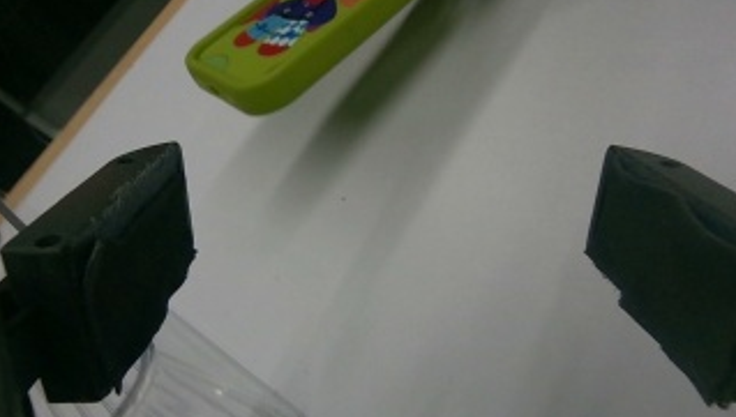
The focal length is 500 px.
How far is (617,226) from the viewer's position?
0.09 m

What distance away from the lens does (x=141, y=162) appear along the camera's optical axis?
8.9cm

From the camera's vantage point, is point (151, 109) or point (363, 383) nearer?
point (363, 383)

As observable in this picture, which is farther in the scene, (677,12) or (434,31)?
(434,31)

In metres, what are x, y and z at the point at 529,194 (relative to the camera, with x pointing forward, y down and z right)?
(0.180, -0.005, 0.057)

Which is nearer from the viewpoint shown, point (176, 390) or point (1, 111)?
point (176, 390)

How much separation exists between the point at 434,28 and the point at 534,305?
0.524 feet

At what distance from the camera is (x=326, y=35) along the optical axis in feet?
0.60

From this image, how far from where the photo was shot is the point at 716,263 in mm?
72

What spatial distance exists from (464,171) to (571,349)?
3.09 inches

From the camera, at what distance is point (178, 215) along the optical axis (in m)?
0.10

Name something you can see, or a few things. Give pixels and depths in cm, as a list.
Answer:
- green phone case (331, 12): 19.4 cm

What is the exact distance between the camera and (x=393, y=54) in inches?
10.37

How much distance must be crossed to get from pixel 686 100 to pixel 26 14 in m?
1.88

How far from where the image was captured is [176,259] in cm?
9.4

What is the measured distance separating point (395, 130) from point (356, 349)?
101 mm

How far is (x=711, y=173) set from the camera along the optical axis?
0.15 meters

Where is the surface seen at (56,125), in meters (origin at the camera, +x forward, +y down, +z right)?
(1.486, -0.253, -0.948)
